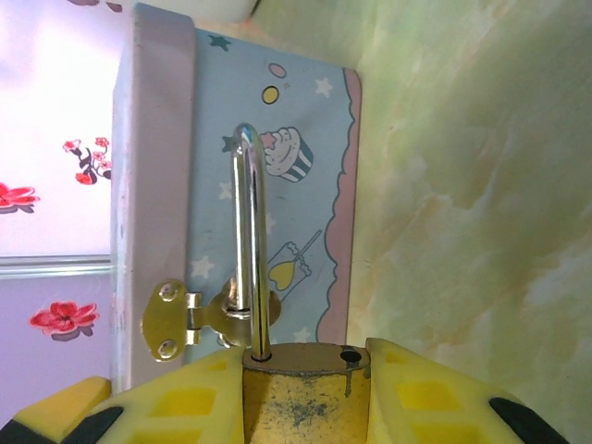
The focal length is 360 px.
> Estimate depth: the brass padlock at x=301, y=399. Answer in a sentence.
It's 3 inches away.
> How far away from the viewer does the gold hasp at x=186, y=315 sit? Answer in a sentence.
Its depth is about 4 inches.
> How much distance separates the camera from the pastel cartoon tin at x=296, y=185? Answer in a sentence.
It's 5 inches away.
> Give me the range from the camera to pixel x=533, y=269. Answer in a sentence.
It's about 3 inches away.
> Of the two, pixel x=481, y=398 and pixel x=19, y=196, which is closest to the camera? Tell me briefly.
Pixel x=481, y=398, it seems.
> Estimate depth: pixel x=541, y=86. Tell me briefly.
3 inches or so.
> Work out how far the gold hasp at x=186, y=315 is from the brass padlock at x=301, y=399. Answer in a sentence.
That's roughly 2 inches.
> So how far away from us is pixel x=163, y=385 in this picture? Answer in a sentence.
I'd estimate 3 inches.
